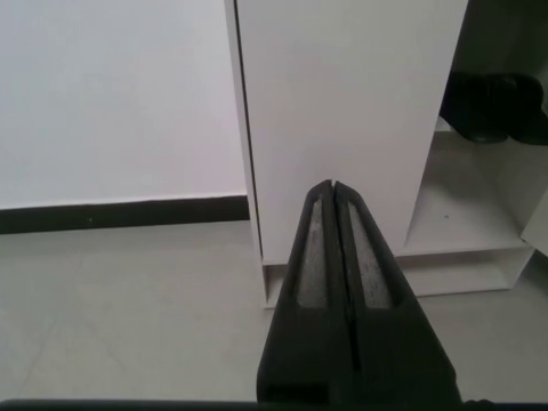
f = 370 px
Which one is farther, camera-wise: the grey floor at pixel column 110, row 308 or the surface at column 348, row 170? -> The more distant is the grey floor at pixel column 110, row 308.
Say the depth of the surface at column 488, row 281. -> It's roughly 0.696 m from the lens.
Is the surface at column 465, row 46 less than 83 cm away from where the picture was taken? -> yes
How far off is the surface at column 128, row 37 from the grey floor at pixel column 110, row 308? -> Somewhere around 0.481 m.
